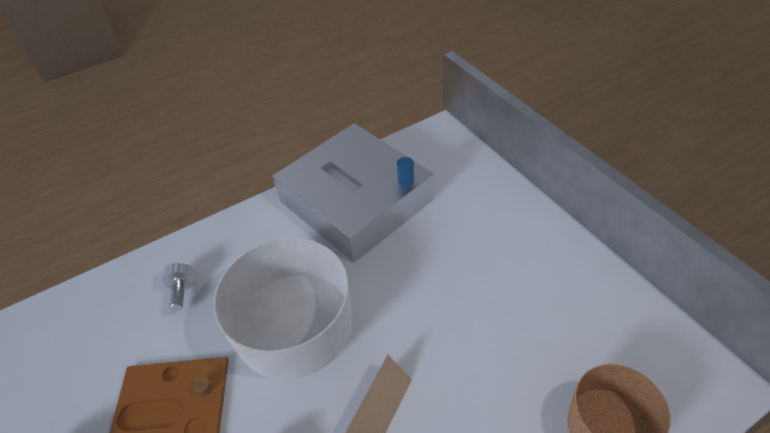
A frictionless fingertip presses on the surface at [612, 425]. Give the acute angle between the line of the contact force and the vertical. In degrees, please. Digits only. 0
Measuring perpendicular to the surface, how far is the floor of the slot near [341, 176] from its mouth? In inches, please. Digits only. 0.6
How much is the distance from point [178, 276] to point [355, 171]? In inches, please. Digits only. 12.8
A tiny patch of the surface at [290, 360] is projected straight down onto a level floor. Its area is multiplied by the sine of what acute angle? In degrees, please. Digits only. 2
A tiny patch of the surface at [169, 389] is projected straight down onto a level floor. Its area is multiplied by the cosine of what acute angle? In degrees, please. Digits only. 0
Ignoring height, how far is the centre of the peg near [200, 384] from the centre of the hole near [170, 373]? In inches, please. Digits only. 2.3
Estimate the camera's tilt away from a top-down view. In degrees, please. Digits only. 41
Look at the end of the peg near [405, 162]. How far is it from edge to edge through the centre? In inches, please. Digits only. 1.1
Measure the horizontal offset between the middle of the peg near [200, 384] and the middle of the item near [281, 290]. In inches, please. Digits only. 5.8
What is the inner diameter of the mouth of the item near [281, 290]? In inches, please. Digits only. 7.0
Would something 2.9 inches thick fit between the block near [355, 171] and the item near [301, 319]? no
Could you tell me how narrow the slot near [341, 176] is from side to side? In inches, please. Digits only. 0.9
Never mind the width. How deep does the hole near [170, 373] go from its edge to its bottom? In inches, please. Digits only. 0.3
